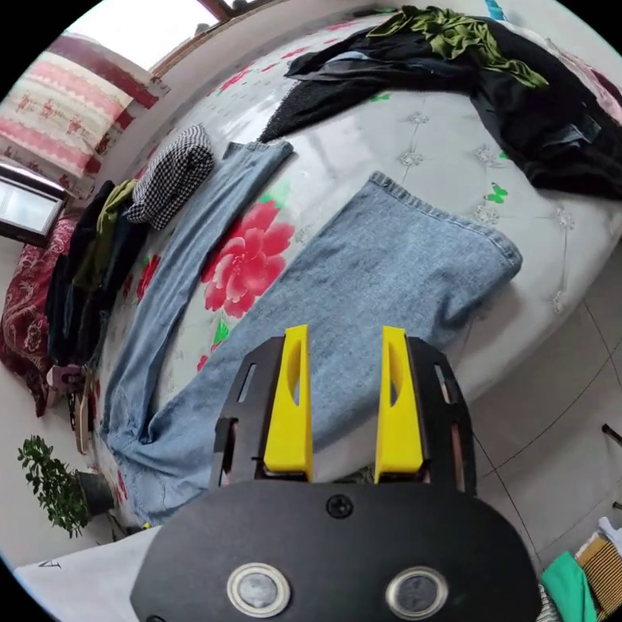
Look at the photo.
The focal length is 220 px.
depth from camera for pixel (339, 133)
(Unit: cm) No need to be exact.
Approximately 33 cm.

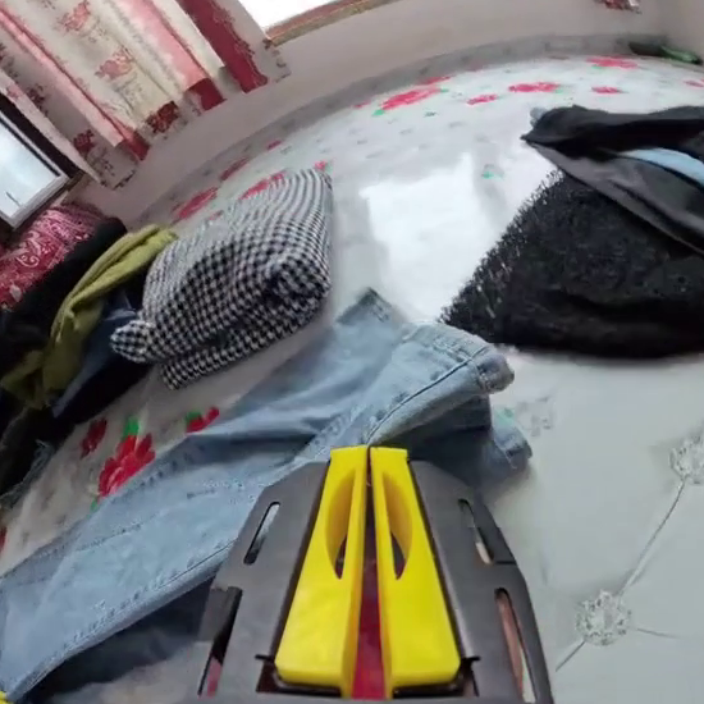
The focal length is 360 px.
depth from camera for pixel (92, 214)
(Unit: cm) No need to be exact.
Approximately 139 cm.

